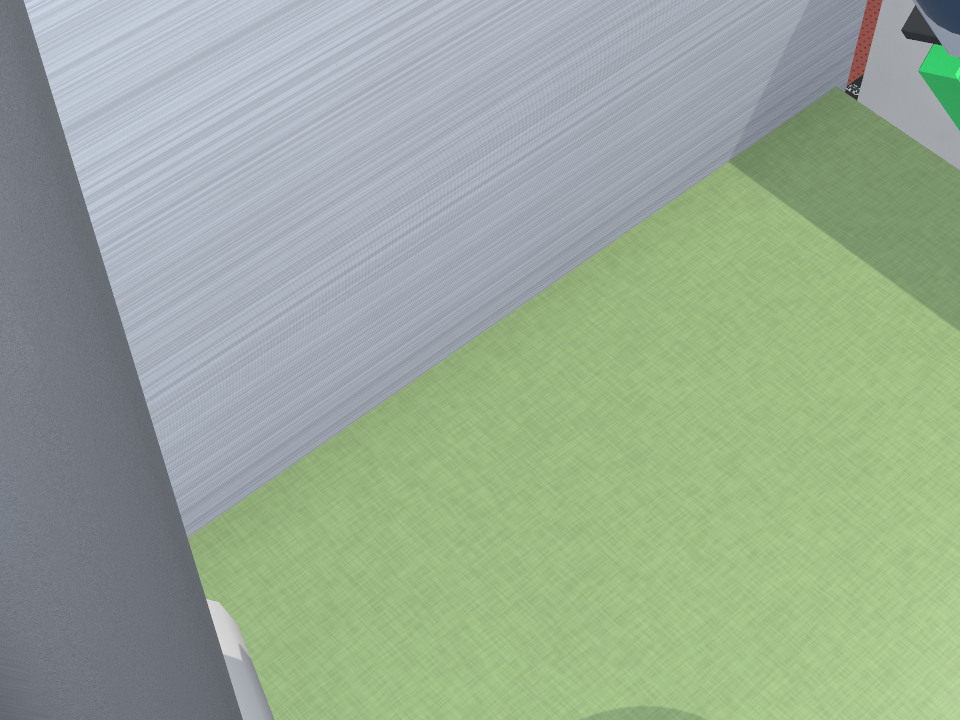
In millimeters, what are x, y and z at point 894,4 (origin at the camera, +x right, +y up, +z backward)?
(268, 230, -1073)

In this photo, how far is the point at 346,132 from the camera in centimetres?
73.6

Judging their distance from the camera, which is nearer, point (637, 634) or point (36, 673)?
point (36, 673)

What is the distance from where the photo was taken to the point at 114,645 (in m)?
0.45

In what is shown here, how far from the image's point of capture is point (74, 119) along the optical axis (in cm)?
61.6

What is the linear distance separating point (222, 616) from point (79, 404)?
263 mm

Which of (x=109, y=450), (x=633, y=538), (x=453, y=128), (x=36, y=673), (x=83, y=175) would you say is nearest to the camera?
(x=109, y=450)

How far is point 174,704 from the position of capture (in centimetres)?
49.6

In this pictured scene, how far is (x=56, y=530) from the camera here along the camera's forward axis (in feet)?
1.32

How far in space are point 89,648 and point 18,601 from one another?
3.4 cm

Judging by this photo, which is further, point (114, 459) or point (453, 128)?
point (453, 128)

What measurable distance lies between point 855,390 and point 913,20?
1.246ft

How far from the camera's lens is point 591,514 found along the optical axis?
0.86 m

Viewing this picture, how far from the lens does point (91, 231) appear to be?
1.223 feet

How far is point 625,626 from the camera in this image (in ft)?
2.70

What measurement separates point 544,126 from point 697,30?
113 millimetres

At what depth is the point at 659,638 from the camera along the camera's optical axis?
32.28 inches

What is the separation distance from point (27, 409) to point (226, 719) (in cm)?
20.9

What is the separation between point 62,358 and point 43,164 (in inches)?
2.01

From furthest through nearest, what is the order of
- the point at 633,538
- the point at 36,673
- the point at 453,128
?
1. the point at 633,538
2. the point at 453,128
3. the point at 36,673

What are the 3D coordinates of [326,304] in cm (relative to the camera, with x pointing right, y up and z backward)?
(-7.5, 2.7, -81.0)

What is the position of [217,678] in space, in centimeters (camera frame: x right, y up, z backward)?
(-8.4, -10.2, -52.9)

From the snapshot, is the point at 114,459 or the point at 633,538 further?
the point at 633,538
